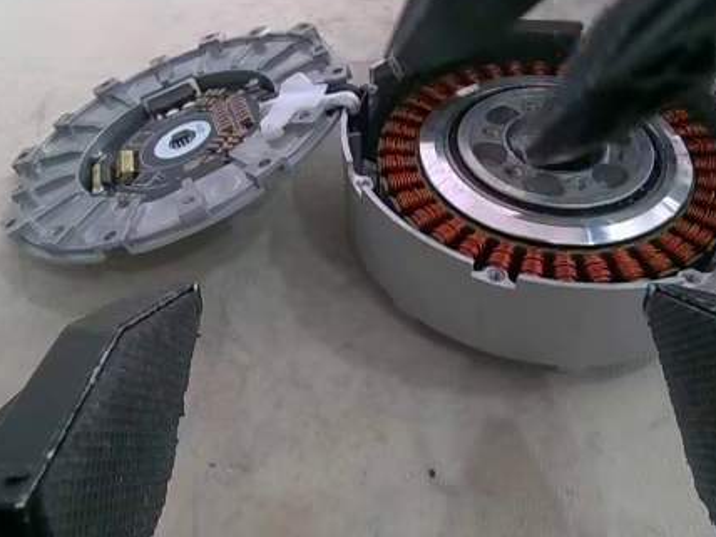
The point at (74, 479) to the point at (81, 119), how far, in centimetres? roughly 14.2 centimetres
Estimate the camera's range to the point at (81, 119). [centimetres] roughly 18.1 centimetres
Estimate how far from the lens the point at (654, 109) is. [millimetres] roughly 117 millimetres
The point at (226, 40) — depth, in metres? roughly 0.187 metres
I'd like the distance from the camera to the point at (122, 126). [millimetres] roughly 178 millimetres
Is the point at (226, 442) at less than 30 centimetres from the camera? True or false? true
